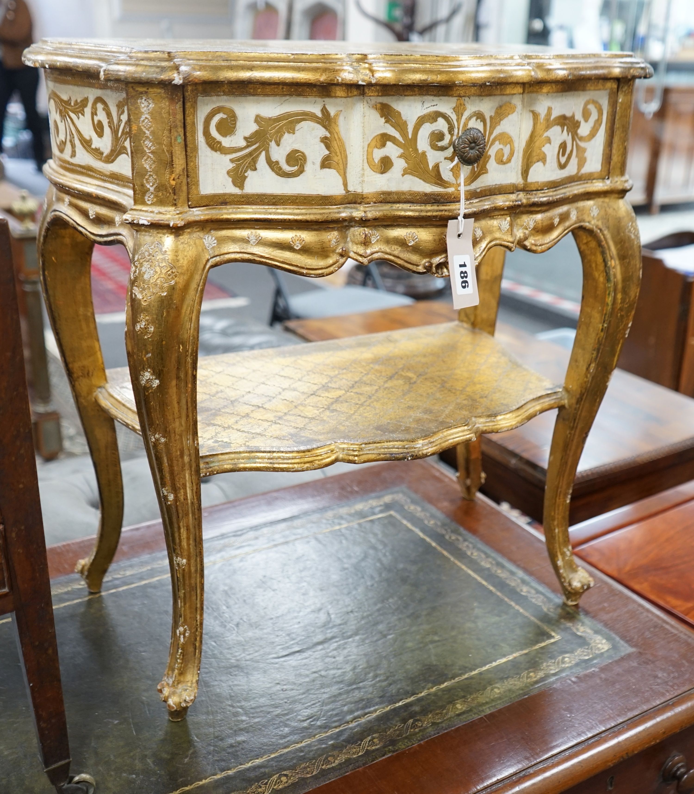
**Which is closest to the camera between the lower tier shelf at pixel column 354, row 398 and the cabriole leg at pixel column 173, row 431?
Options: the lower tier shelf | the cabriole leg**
the cabriole leg

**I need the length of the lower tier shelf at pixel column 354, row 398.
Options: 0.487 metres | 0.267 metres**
0.487 metres

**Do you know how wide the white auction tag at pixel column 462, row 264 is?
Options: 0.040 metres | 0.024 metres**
0.024 metres

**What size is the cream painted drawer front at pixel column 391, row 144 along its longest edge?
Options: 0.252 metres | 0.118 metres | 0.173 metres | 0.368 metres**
0.368 metres

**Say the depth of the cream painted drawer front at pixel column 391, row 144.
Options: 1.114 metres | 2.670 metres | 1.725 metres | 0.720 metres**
1.114 metres

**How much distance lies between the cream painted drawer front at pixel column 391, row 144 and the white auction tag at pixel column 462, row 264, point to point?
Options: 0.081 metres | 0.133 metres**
0.133 metres

